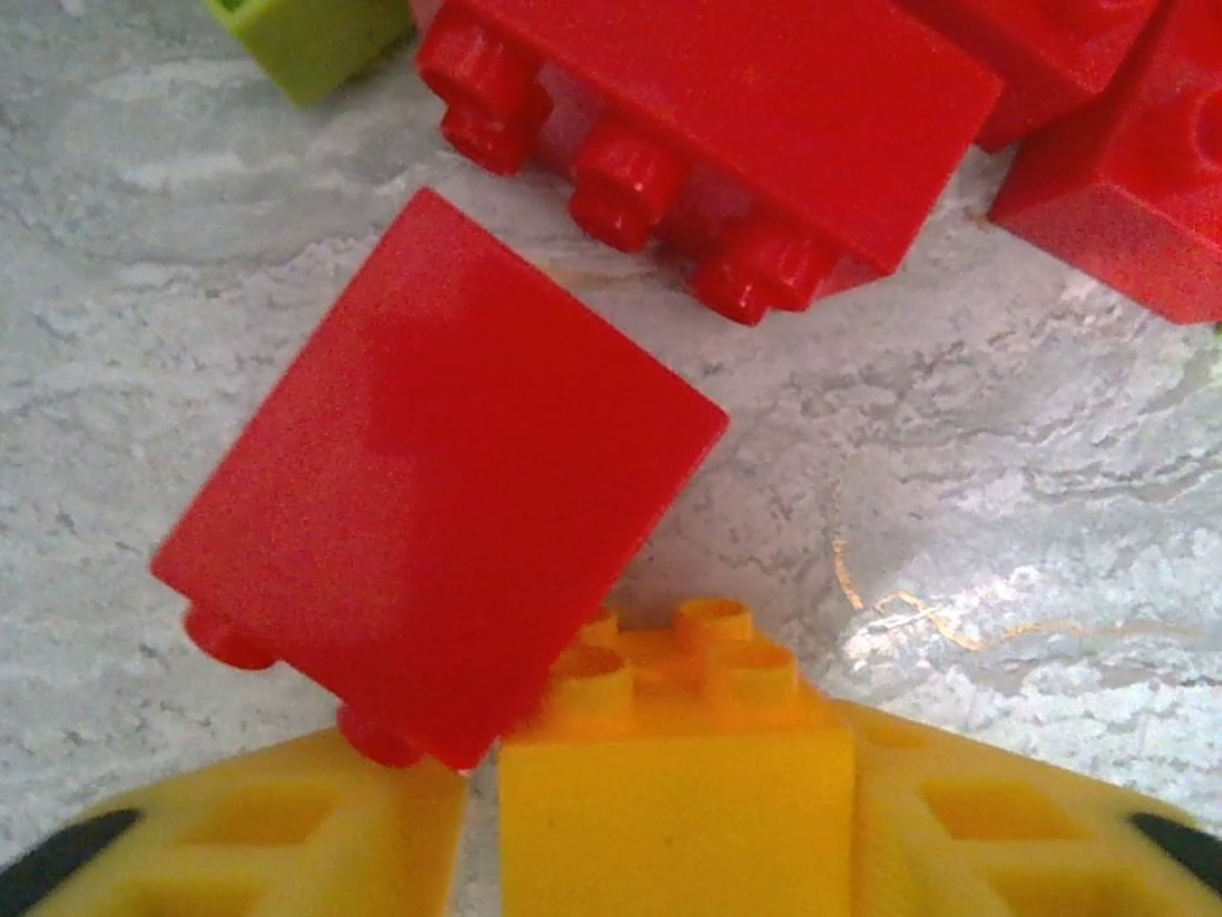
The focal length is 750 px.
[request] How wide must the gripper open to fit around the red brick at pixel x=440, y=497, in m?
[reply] 0.031 metres
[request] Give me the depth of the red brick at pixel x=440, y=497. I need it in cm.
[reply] 6.1 centimetres
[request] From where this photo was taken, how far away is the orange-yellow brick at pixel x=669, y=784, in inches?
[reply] 2.5 inches
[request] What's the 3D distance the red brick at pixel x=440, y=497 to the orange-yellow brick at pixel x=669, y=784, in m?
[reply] 0.031 metres
